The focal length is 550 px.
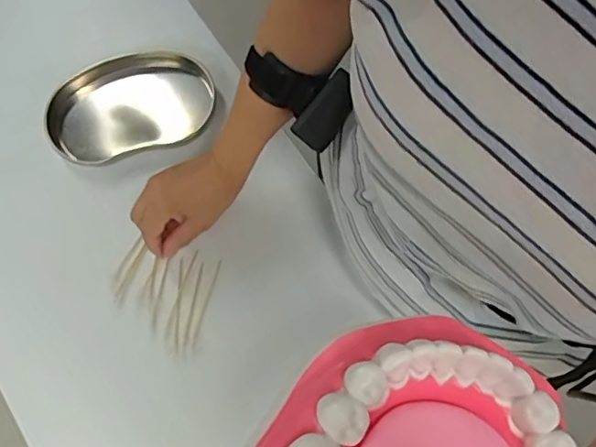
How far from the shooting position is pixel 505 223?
26.9 cm

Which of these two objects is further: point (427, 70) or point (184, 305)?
point (184, 305)

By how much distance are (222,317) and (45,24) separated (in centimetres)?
45.1

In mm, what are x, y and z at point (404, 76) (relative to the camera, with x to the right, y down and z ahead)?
(52, -71, 268)

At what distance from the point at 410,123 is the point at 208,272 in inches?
14.25

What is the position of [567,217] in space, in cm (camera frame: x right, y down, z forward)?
(12.1, -0.3, 24.7)

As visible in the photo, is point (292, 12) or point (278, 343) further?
point (278, 343)

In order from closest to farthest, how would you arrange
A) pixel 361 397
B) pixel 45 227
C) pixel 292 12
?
pixel 361 397 → pixel 292 12 → pixel 45 227

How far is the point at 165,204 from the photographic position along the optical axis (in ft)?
1.726

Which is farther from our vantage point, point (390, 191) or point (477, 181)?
point (390, 191)

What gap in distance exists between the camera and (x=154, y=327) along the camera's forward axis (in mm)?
577

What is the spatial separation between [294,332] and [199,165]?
19.2cm

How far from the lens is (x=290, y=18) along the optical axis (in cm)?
43.8

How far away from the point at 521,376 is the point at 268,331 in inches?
14.54

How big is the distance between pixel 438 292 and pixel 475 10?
0.248 metres

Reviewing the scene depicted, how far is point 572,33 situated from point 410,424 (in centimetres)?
16.3

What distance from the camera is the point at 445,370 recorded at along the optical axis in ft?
0.719

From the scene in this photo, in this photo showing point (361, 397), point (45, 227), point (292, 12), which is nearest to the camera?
point (361, 397)

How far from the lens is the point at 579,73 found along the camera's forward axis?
0.706 feet

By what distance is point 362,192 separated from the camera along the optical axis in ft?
1.509

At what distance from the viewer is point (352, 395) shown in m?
0.208

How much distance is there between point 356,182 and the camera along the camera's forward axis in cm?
46.7

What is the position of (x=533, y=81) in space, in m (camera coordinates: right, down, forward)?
(0.097, -0.059, 0.228)
